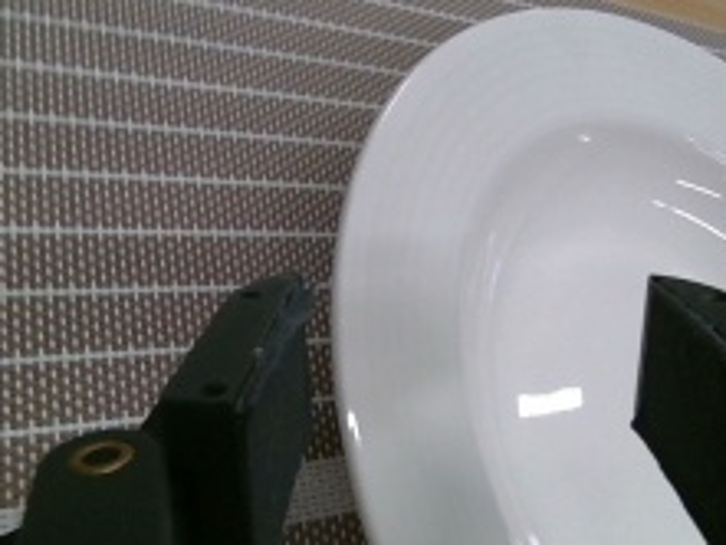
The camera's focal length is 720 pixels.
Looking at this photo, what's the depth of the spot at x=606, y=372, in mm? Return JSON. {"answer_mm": 180}
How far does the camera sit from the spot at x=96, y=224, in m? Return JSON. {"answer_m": 0.145}
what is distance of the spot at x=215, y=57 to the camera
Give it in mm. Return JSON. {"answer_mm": 176}
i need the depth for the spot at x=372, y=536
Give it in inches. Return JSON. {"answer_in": 3.7}
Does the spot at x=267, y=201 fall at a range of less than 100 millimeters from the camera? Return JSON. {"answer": false}
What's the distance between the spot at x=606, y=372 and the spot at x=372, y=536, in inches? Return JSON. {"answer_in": 4.2}
